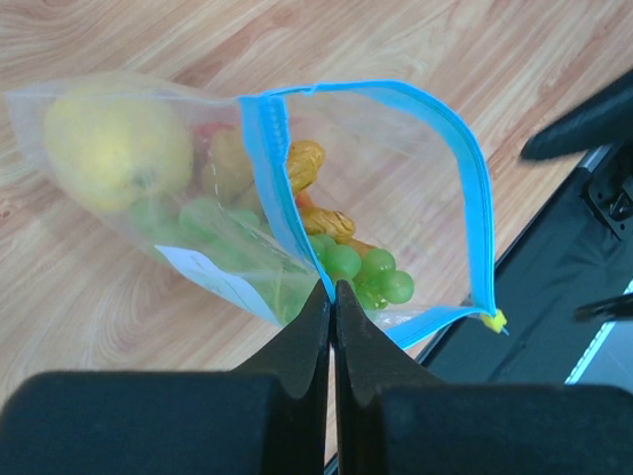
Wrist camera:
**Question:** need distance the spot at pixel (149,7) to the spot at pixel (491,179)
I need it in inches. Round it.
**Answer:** 12 in

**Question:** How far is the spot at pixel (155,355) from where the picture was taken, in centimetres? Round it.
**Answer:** 29 cm

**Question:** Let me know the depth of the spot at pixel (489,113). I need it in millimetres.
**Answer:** 378 mm

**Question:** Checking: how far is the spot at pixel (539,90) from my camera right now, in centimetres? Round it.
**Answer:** 40 cm

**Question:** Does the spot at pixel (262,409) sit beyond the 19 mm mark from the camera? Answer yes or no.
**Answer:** yes

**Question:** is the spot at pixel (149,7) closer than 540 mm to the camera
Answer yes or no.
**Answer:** yes

